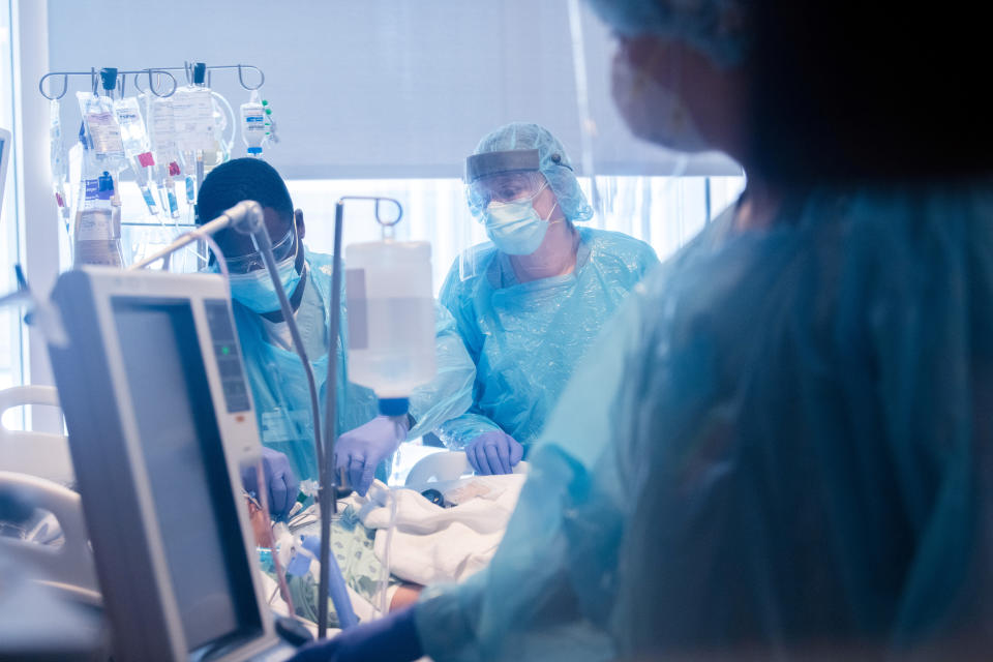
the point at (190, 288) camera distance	1.10 meters
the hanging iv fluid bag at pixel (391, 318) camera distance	1.17 meters
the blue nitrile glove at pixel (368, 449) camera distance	1.66 meters
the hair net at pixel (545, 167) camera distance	2.22 meters
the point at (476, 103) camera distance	2.74 meters
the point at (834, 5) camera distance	0.92 meters
